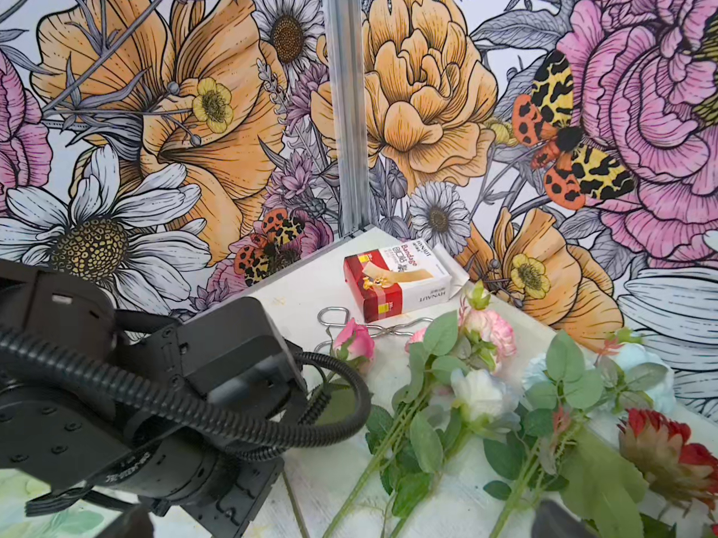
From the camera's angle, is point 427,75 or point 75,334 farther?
point 427,75

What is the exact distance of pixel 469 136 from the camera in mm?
526

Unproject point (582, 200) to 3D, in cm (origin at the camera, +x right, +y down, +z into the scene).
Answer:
(24.9, -7.0, 44.6)

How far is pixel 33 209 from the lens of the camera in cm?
43.1

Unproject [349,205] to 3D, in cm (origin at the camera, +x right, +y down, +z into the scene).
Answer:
(-2.0, -11.0, 74.4)

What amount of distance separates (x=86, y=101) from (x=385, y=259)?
412 mm

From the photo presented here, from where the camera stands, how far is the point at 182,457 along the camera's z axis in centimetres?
20.9

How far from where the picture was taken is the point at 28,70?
15.38 inches

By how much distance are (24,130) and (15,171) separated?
0.043 metres

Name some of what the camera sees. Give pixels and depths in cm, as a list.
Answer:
- red box [394, 286]: 53.3 cm
- pink rose [354, 340]: 44.8 cm
- pink ruffled bloom [490, 325]: 43.2 cm

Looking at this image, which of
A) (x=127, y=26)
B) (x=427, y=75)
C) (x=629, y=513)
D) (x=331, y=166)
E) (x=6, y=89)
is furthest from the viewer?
(x=331, y=166)

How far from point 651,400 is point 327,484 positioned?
1.098 feet

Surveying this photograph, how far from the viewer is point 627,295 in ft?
1.474

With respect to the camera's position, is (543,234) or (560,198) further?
(543,234)

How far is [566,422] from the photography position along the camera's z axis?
379 millimetres

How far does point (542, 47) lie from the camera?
0.418m

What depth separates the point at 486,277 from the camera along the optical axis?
603 millimetres

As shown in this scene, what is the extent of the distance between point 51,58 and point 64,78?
0.019m
